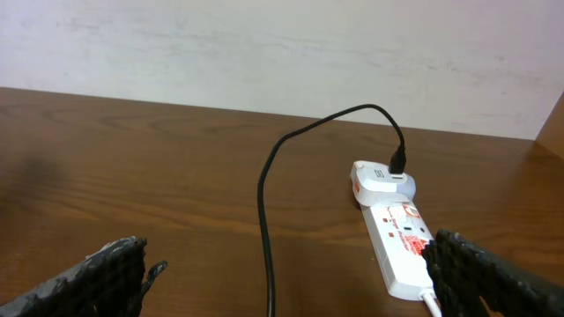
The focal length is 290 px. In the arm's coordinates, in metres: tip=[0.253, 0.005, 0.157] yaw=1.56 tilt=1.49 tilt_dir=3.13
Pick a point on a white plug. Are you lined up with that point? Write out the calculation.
White plug: pixel (382, 189)
Where the gripper would land if lowered straight down: below the image
Error right in the image: about 0.130 m
Error up in the image: about 0.213 m
Image right, in the arm's axes = (cos(yaw), sin(yaw)) = (cos(1.56), sin(1.56)) = (0.011, 1.000)
Image up, in the arm's axes = (-sin(yaw), cos(yaw)) = (-1.000, 0.011)
Move = error right * image right + error up * image up = 0.130 * (0.011, 1.000) + 0.213 * (-1.000, 0.011) = (-0.212, 0.132) m
Target = tip + move = (0.253, 0.005) + (-0.212, 0.132) = (0.041, 0.137) m
Length of the move = sqrt((-0.212)^2 + 0.132^2) = 0.250 m
Lined up (within 0.02 m)? 0.250 >= 0.02, so no
